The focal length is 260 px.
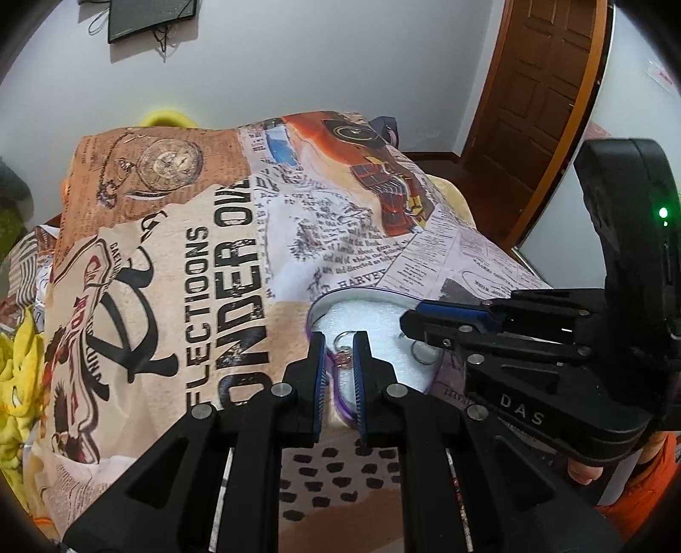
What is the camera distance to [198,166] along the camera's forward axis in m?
0.384

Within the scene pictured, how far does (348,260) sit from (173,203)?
0.264 m

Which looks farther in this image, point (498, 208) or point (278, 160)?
point (498, 208)

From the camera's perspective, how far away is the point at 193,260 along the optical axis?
210mm

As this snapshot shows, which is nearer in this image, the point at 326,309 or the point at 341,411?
the point at 341,411

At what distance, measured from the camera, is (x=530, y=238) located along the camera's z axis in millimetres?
1003

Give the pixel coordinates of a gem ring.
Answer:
[344,353]

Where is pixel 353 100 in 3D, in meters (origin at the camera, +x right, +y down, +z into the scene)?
(0.066, -0.972, 1.228)

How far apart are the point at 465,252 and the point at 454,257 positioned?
24mm

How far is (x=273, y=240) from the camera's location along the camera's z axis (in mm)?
240

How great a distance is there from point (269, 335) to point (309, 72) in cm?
133.0

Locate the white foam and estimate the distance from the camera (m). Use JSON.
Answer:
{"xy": [375, 332], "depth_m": 0.182}

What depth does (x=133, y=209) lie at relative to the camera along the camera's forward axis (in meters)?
0.290

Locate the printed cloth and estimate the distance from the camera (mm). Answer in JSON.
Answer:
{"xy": [213, 255], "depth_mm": 218}

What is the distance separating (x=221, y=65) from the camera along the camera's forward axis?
785 mm

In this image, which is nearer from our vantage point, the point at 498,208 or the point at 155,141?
the point at 155,141

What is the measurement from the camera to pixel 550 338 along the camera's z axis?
11.0cm

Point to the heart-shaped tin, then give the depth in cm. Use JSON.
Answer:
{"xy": [341, 295], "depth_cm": 19.4}

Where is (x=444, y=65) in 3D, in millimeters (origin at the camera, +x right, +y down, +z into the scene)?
(682, -1380, 1212)

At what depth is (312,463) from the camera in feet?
0.424

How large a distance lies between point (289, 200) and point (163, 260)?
147 mm
